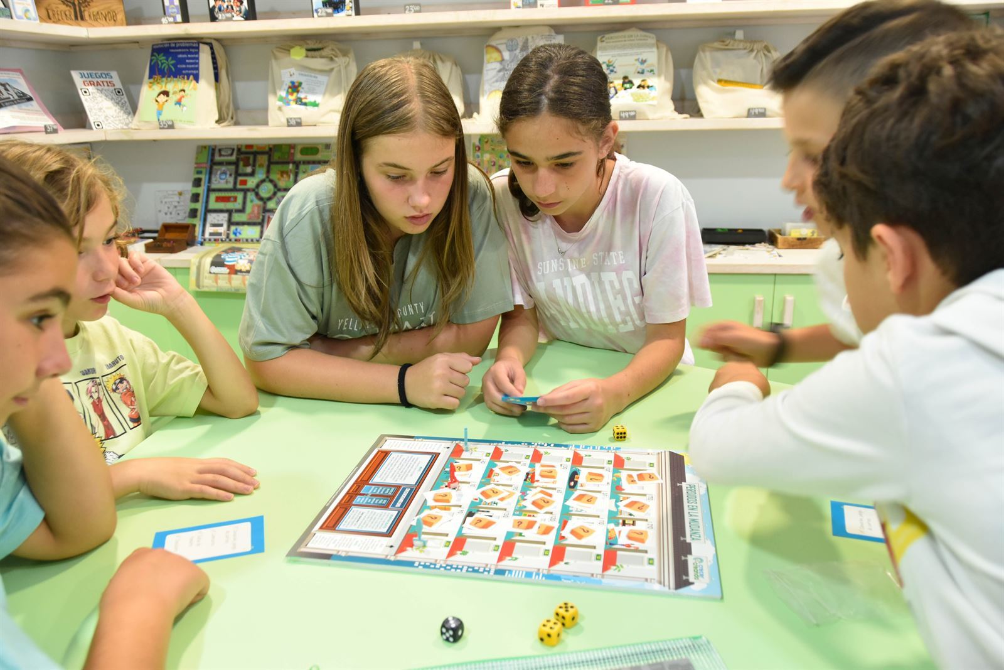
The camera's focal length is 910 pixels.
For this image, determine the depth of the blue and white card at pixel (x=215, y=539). 86.2 centimetres.
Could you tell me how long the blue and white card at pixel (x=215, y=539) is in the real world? 10.5 centimetres.
